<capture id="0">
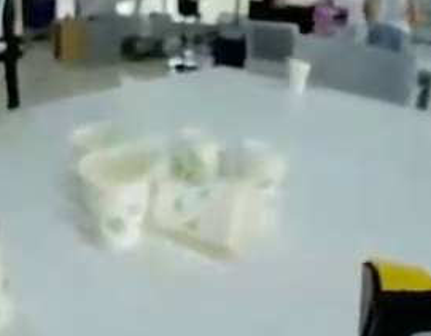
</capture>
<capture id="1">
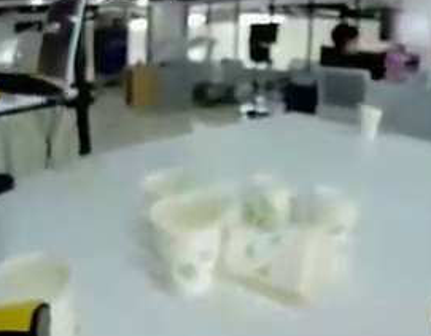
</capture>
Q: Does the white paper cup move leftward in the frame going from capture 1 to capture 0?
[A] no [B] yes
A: B
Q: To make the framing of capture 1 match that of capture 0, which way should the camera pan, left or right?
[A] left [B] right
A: B
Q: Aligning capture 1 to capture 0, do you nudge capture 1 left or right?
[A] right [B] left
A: B
